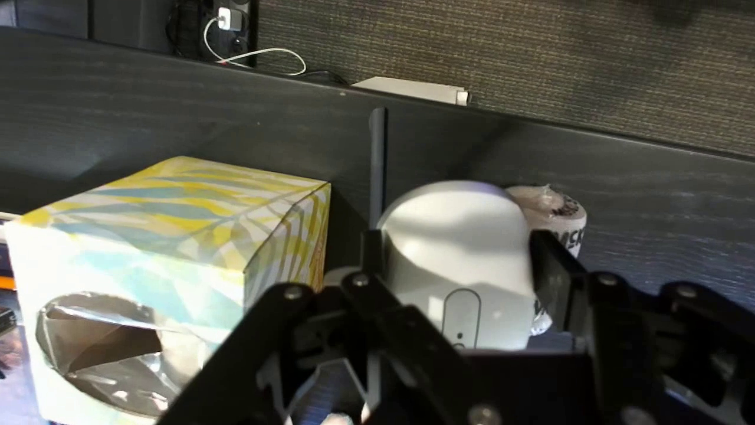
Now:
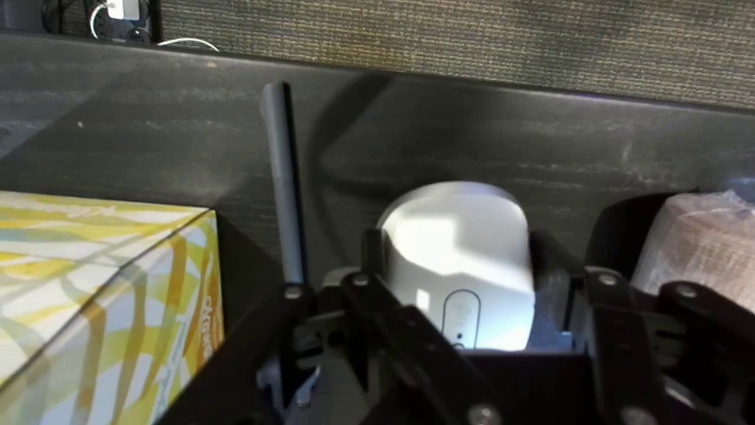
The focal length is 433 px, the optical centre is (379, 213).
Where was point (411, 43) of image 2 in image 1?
[471, 64]
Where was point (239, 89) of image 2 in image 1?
[357, 109]
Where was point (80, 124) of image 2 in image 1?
[258, 123]
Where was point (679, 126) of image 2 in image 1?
[637, 154]
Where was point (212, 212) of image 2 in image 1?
[329, 184]
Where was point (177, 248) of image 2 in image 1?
[314, 201]
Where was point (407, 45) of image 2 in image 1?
[468, 65]
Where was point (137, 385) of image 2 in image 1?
[295, 270]
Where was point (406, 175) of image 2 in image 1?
[454, 171]
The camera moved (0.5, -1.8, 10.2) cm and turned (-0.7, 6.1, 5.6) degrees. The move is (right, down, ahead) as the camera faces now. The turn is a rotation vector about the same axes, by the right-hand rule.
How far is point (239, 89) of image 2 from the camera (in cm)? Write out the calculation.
Match in image 1: (357, 109)
Lens distortion: small
Without the rotation = (357, 109) rotated by (0.7, -6.1, -5.6) degrees = (300, 107)
Disparity in x = 300 − 239 = 61 px
Pixels from centre = 300 − 379 = -79 px
Depth = (focal length × move right − pixels from centre × move ahead) / disparity = (433 × 0.5 − (-79) × 10.2) / 61 = (216.5 − (-805.8)) / 61 = 1022.3 / 61 = 16.8 cm
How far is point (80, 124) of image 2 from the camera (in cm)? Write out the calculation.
Match in image 1: (258, 123)
Lens distortion: small
Without the rotation = (258, 123) rotated by (0.7, -6.1, -5.6) degrees = (197, 129)
Disparity in x = 197 − 80 = 117 px
Pixels from centre = 197 − 379 = -182 px
Depth = (focal length × move right − pixels from centre × move ahead) / disparity = (433 × 0.5 − (-182) × 10.2) / 117 = (216.5 − (-1856.4)) / 117 = 2072.9 / 117 = 17.7 cm
